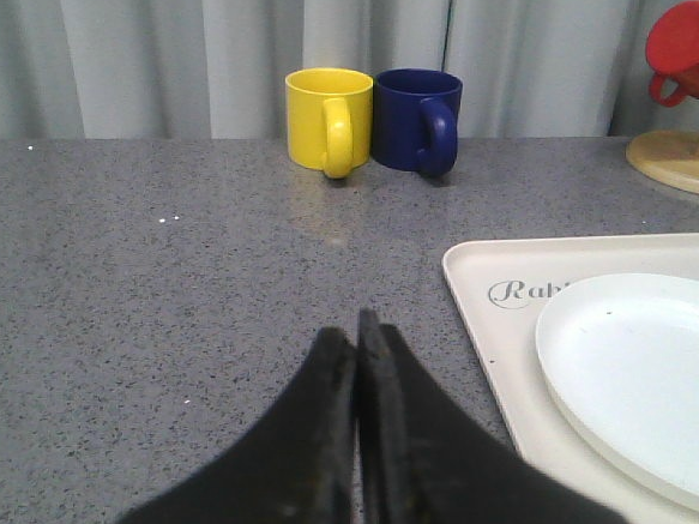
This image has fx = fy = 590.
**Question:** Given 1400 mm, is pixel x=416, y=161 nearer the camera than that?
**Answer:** Yes.

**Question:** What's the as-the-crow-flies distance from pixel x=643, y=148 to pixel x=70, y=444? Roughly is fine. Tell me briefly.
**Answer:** About 600 mm, straight-line.

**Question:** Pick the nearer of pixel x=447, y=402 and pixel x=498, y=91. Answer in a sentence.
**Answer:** I'd say pixel x=447, y=402.

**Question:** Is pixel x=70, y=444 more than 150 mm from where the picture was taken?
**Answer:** Yes.

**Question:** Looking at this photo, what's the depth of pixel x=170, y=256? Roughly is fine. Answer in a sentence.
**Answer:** The depth is 452 mm.

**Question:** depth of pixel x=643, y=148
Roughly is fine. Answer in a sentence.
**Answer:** I'd say 630 mm.

